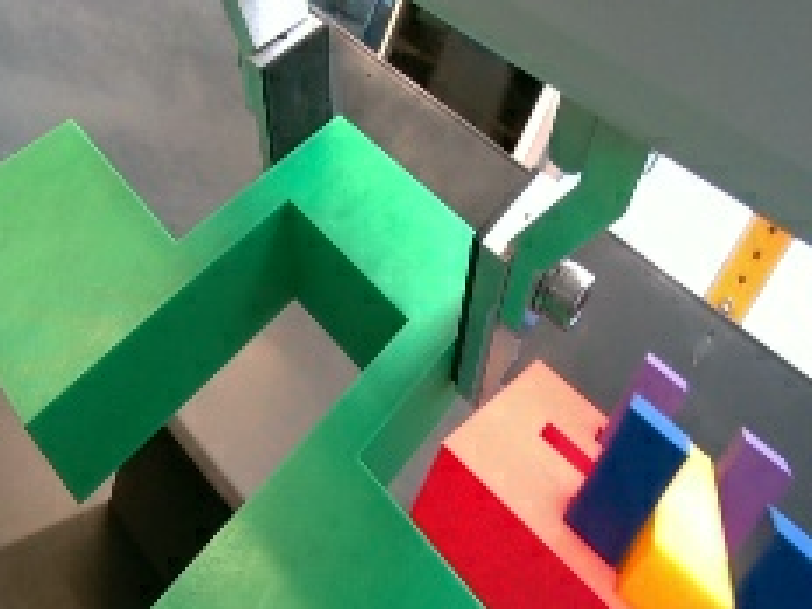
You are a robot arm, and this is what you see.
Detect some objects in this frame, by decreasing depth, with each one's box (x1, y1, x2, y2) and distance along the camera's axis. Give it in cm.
1. yellow block: [707, 217, 791, 322], 50.7 cm
2. purple block: [598, 354, 686, 444], 36.9 cm
3. purple block: [718, 430, 791, 553], 34.9 cm
4. blue block: [567, 396, 690, 567], 25.8 cm

